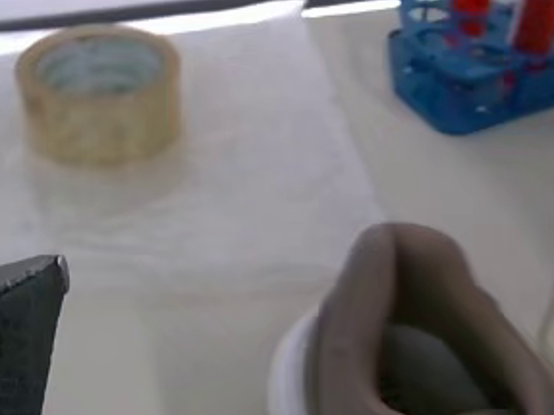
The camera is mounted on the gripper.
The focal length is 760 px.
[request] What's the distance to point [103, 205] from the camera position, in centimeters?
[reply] About 42.0 cm.
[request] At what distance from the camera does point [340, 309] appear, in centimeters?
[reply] About 24.9 cm.
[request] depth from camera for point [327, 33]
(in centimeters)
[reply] About 58.3 cm.
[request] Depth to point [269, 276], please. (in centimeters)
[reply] About 38.4 cm.
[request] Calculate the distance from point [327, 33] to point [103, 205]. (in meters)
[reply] About 0.250 m.
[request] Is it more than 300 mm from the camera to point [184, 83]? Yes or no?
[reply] Yes.
